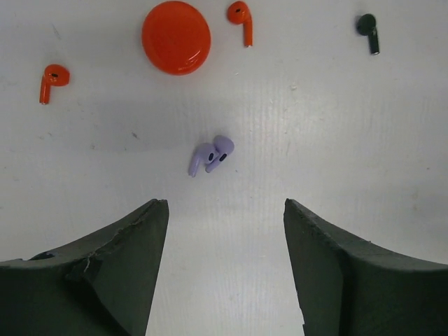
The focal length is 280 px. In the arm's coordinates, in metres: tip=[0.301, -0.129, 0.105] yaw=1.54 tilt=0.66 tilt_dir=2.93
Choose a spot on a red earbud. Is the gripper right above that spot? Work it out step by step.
Red earbud: at (57, 76)
Going straight down, the gripper lands at: (211, 169)
Offset right in the image: about -0.113 m
Offset up in the image: about 0.073 m
Image right, in the arm's axes = (cos(yaw), sin(yaw)) = (cos(1.54), sin(1.54)) = (0.031, 1.000)
Image up, in the arm's axes = (-sin(yaw), cos(yaw)) = (-1.000, 0.031)
Move = offset right * image right + offset up * image up = -0.113 * (0.031, 1.000) + 0.073 * (-1.000, 0.031) = (-0.077, -0.111) m
Target = tip + move = (0.301, -0.129) + (-0.077, -0.111) = (0.224, -0.240) m
Length of the move = sqrt((-0.077)^2 + (-0.111)^2) = 0.135 m
Lined up (within 0.02 m)? 0.135 >= 0.02, so no
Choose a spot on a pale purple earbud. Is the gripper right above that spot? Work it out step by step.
Pale purple earbud: at (206, 153)
Going straight down, the gripper lands at: (211, 169)
Offset right in the image: about -0.005 m
Offset up in the image: about 0.014 m
Image right, in the arm's axes = (cos(yaw), sin(yaw)) = (cos(1.54), sin(1.54)) = (0.031, 1.000)
Image up, in the arm's axes = (-sin(yaw), cos(yaw)) = (-1.000, 0.031)
Move = offset right * image right + offset up * image up = -0.005 * (0.031, 1.000) + 0.014 * (-1.000, 0.031) = (-0.014, -0.005) m
Target = tip + move = (0.301, -0.129) + (-0.014, -0.005) = (0.287, -0.134) m
Length of the move = sqrt((-0.014)^2 + (-0.005)^2) = 0.015 m
Lined up (within 0.02 m)? 0.015 < 0.02, so yes
